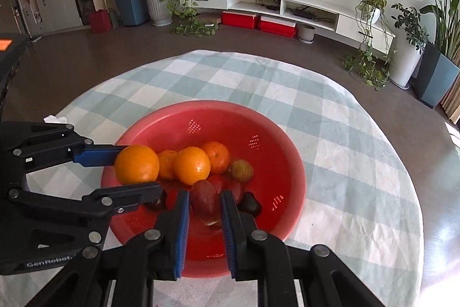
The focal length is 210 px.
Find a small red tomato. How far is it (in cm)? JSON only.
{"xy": [205, 201], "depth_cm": 11.5}
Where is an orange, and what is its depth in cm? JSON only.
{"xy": [136, 164], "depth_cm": 14.6}
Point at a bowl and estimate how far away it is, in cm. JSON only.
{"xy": [288, 146], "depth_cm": 20.2}
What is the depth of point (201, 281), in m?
0.170
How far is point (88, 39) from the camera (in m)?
2.150
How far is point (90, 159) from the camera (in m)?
0.151
